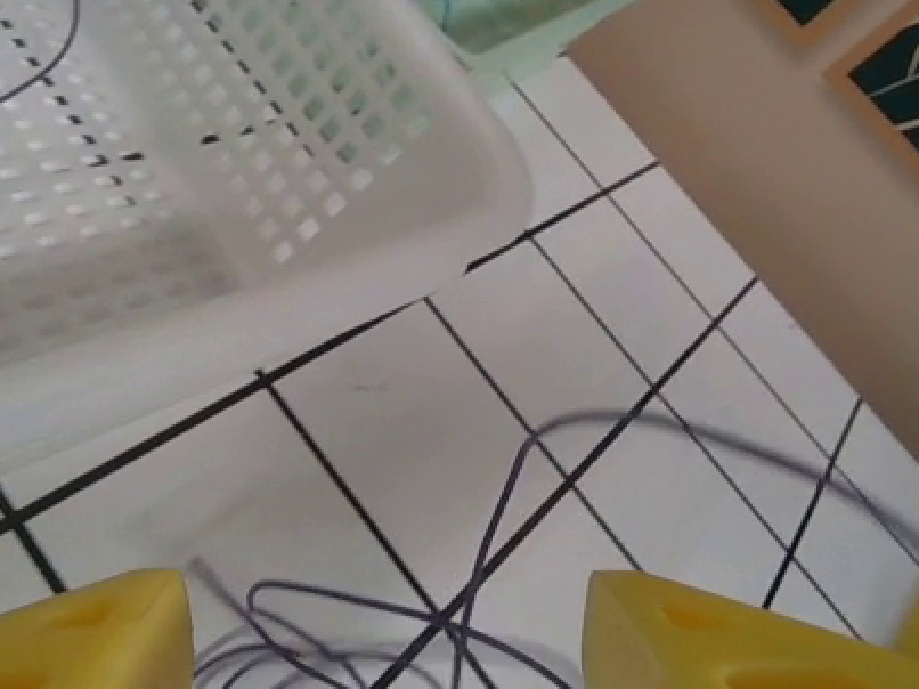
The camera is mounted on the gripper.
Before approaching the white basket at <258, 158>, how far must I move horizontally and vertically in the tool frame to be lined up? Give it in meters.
left 0.046, down 0.036
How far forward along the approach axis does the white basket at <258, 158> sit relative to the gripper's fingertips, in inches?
10.0
